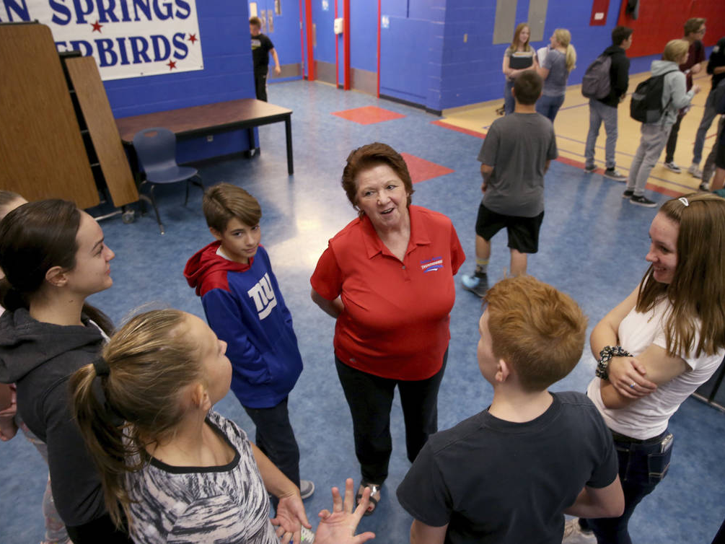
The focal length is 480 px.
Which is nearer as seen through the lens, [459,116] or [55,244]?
[55,244]

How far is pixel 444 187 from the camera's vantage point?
5.77 m

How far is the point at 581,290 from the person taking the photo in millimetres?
3906

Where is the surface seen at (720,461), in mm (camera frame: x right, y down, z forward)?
(1888, 999, 2523)

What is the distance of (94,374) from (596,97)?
614 cm

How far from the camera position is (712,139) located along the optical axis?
23.8 feet

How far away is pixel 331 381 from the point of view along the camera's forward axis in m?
3.07

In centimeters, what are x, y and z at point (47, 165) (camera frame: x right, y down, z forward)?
(-299, -101, 453)

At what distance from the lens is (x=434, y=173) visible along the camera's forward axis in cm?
618

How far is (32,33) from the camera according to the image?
13.7 feet

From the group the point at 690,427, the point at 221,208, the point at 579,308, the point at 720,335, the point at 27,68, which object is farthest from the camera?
the point at 27,68

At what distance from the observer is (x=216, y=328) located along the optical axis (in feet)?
5.75

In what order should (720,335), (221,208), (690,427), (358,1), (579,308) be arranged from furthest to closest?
(358,1)
(690,427)
(221,208)
(720,335)
(579,308)

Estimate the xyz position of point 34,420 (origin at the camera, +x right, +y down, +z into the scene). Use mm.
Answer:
(-834, 379, 1213)

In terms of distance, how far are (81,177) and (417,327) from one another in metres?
4.38

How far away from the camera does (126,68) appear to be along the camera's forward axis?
5.44 metres

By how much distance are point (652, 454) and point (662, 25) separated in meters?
13.0

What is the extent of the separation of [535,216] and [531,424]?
256 centimetres

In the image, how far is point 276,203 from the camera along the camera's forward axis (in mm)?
5472

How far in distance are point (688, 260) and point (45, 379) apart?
180 centimetres

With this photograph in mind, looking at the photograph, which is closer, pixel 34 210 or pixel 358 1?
pixel 34 210

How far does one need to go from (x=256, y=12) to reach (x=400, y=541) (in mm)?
10927
